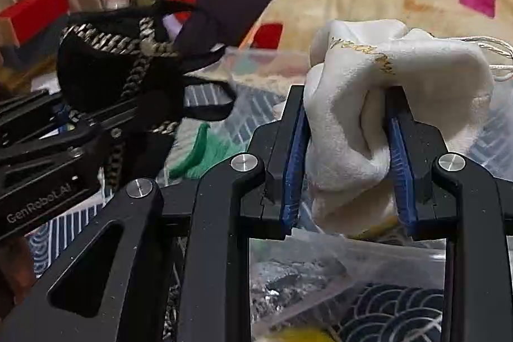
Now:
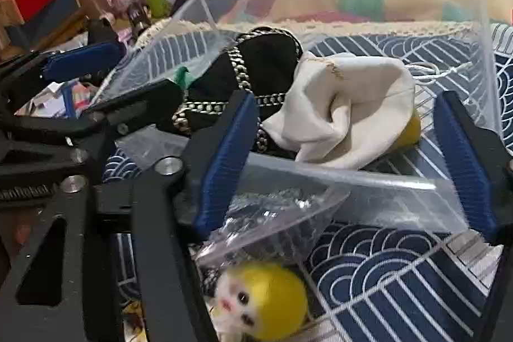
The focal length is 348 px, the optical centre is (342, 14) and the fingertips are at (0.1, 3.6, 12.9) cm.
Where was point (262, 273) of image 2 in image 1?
[298, 336]
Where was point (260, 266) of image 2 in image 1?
[296, 330]
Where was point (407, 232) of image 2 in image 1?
[432, 291]
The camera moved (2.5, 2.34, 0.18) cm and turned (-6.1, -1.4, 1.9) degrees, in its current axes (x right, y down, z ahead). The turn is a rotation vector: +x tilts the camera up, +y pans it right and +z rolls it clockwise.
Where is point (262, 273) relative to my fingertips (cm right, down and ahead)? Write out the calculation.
Same point in image 1: (298, 336)
Lens distortion: too large to triangulate
Estimated depth ≈ 12.5 cm
Right of the camera ≈ -3.7 cm
Down from the camera ≈ 12.1 cm
Offset = (right, down, depth) − fingertips = (-3.7, 12.1, 12.5) − (0.1, 3.6, 12.9) = (-3.8, 8.5, -0.4) cm
Between the fingers? no
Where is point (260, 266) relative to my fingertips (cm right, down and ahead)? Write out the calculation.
Same point in image 1: (296, 330)
Lens distortion: too large to triangulate
Estimated depth ≈ 12.8 cm
Right of the camera ≈ -3.9 cm
Down from the camera ≈ 11.8 cm
Offset = (right, down, depth) − fingertips = (-3.9, 11.8, 12.8) − (0.1, 3.6, 12.9) = (-4.0, 8.2, -0.1) cm
Between the fingers? no
